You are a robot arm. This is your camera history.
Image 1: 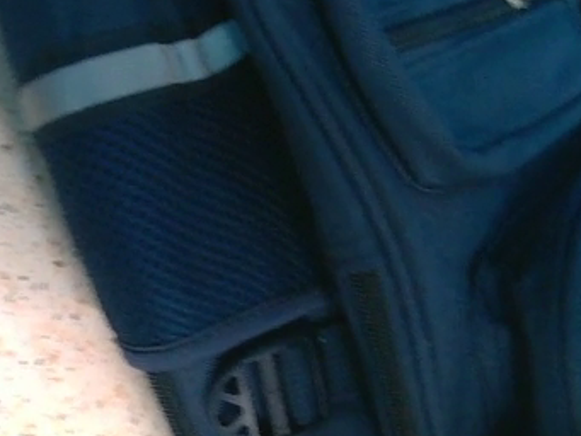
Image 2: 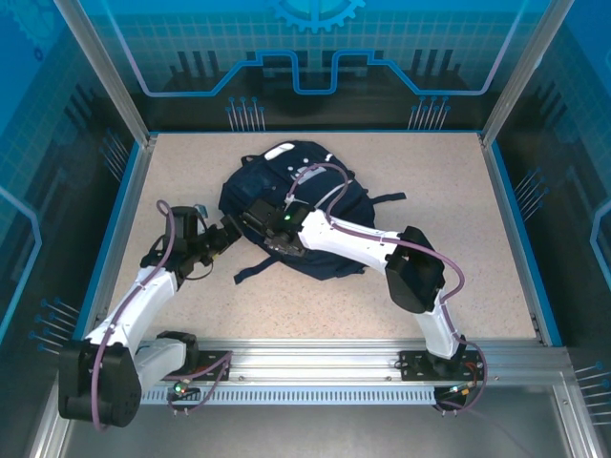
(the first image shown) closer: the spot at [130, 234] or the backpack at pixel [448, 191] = spot at [130, 234]
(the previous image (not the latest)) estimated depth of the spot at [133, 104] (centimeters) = 15.9
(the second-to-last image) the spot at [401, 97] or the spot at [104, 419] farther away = spot at [104, 419]
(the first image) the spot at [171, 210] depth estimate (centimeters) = 16.5
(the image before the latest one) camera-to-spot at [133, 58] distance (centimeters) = 15.8
